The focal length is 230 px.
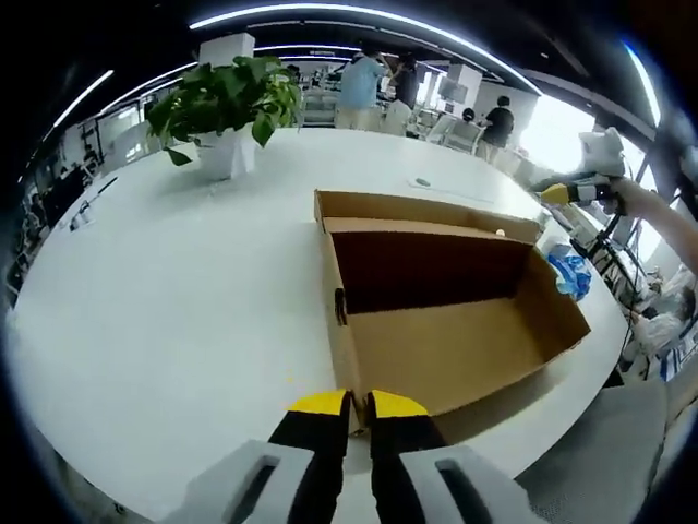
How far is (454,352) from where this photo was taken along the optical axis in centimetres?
23.0

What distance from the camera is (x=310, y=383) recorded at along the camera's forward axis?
191mm

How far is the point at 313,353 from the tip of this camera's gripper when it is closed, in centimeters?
9.8

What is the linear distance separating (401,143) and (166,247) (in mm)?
899

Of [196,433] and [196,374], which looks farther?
[196,374]

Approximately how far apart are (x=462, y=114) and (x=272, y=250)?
10.259 ft

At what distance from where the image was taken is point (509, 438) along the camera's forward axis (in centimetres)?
16.7

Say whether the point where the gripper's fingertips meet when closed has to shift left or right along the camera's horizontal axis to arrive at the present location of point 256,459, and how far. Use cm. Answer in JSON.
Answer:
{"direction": "left", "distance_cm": 2.9}

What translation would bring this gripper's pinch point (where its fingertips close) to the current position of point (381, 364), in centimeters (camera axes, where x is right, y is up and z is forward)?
(2.3, -2.6, 8.6)

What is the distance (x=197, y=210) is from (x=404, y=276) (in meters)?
0.388

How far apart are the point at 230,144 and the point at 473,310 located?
53.5 centimetres

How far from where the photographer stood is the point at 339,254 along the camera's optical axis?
0.195m

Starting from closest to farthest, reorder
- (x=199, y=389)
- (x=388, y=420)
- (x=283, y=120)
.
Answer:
1. (x=388, y=420)
2. (x=199, y=389)
3. (x=283, y=120)

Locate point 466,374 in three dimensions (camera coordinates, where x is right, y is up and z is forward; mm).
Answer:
(113, -96, 213)

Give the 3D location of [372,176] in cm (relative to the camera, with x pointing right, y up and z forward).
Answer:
(3.0, 25.7, 50.6)

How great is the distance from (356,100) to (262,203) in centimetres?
241.4

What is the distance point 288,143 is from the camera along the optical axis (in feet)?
2.068

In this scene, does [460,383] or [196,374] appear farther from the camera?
[460,383]

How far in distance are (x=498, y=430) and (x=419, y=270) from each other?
0.650ft

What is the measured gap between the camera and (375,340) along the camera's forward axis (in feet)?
0.744

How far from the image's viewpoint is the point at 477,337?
24.7 centimetres

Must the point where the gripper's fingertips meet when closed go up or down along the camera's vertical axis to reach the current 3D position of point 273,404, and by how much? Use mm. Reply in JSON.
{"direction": "down", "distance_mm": 55}

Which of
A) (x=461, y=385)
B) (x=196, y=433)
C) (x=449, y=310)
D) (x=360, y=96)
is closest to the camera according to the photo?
(x=196, y=433)

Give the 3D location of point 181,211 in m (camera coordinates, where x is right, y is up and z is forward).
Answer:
(-0.345, 0.141, 0.329)

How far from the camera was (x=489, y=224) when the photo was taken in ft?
1.159

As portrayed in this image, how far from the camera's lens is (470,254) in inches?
9.29

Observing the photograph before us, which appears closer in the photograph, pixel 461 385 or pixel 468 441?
pixel 468 441
